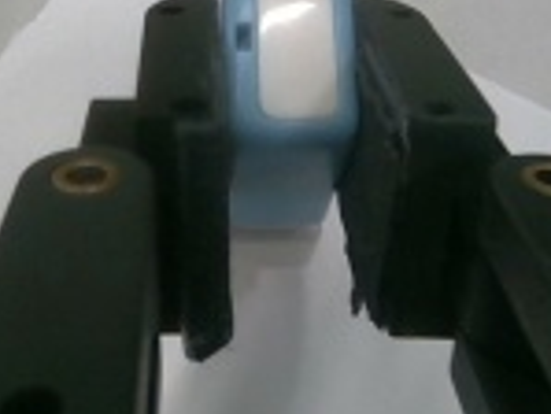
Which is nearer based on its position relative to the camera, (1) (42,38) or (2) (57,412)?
(2) (57,412)

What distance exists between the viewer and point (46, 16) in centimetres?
15.6

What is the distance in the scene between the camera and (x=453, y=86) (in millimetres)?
85

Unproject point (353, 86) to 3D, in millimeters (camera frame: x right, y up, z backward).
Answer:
(9, 14, -94)

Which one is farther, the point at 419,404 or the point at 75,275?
the point at 419,404

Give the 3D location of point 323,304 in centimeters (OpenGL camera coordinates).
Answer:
(0.8, -1.7, -14.2)

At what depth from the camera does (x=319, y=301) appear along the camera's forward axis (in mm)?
142

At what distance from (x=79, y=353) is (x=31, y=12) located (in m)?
0.12

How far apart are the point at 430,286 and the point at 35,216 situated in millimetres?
43

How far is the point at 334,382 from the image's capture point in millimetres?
137

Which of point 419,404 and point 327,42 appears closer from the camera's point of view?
point 327,42

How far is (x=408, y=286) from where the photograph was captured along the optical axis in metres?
0.09

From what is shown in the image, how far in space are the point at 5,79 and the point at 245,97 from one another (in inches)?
3.06

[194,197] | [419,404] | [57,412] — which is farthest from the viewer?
[419,404]

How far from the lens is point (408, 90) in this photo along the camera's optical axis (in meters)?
0.08

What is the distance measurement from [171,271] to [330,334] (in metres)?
0.06

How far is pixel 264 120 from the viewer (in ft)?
0.30

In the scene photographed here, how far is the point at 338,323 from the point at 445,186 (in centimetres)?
6.3

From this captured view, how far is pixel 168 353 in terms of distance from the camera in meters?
0.14

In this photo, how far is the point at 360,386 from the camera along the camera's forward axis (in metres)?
0.14

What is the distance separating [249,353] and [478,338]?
0.06m

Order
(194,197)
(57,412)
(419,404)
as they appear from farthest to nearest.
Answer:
1. (419,404)
2. (194,197)
3. (57,412)

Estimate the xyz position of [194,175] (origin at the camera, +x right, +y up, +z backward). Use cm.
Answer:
(-0.8, 0.3, -7.9)
